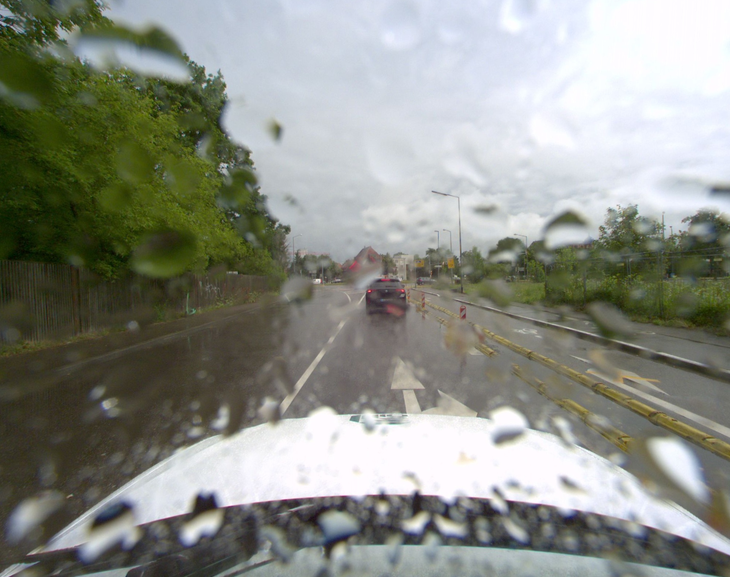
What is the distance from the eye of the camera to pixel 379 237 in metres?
55.8

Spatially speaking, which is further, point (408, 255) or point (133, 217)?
point (408, 255)

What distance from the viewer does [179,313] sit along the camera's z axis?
15.8 metres

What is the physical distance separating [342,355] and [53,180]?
18.8 feet

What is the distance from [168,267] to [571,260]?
57.8 ft

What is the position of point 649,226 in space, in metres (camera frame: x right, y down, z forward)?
(15.68, -3.35, 19.04)

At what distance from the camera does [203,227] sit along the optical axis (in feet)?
39.8

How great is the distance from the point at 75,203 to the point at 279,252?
125 feet

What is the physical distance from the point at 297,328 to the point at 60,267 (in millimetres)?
6546

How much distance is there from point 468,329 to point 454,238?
24.2 metres

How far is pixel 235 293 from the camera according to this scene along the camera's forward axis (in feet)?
78.1

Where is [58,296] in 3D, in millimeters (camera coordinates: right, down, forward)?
(-8141, 207, 9676)

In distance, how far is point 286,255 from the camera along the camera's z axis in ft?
161

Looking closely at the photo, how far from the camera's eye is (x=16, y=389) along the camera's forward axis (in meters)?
5.57

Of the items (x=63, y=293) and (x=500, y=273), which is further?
(x=500, y=273)

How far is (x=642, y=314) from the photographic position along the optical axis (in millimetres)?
10358

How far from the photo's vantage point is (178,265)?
51.2ft

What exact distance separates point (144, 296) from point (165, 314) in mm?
1018

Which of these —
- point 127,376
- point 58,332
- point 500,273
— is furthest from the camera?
point 500,273

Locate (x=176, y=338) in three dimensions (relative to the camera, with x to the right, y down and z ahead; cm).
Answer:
(-561, 146, 1074)

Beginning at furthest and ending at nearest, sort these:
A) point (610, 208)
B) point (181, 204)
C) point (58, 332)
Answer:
point (610, 208), point (181, 204), point (58, 332)

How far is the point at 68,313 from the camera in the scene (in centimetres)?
999

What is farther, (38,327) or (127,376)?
(127,376)
